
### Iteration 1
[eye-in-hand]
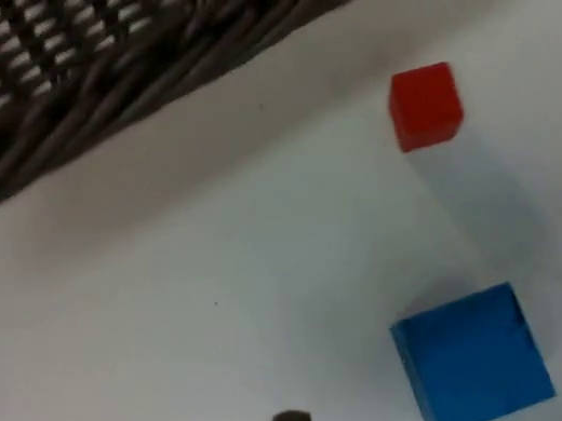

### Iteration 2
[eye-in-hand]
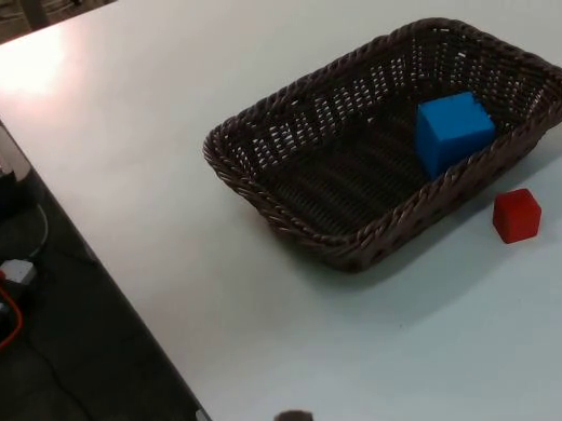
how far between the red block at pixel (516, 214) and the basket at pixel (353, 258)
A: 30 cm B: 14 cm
B

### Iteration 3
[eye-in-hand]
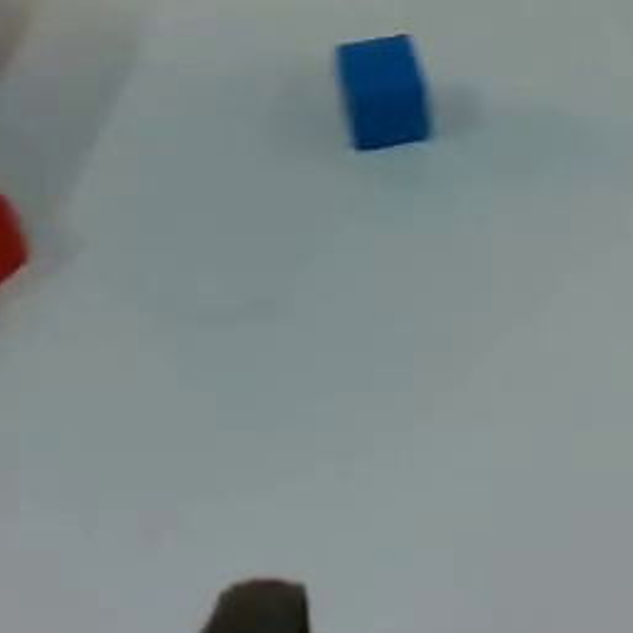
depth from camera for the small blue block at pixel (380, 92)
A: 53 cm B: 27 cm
A
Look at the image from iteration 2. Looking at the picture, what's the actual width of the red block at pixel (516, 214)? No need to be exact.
4 cm
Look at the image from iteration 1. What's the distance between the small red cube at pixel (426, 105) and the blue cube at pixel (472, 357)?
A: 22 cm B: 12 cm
B
